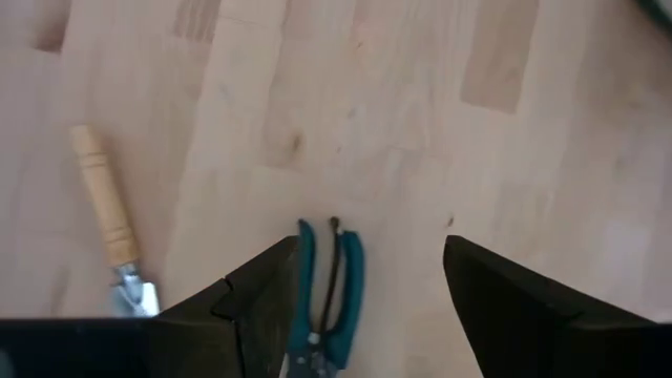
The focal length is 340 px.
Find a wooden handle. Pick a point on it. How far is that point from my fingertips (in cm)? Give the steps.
Where the fingertips would meet: pixel (370, 248), depth ≈ 10.9 cm
Wooden handle: pixel (97, 173), depth ≈ 23.1 cm
Ahead = object depth - fingertip depth = 23.1 - 10.9 = 12.2 cm
Right of the fingertips ≈ -17.6 cm
Down from the fingertips ≈ -3.0 cm
Straight-line distance = √(ahead² + right² + down²) = √(12.2² + (-17.6)² + (-3.0)²) = 21.6 cm
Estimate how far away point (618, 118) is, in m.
0.28
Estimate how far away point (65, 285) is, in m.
0.24
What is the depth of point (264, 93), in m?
0.25
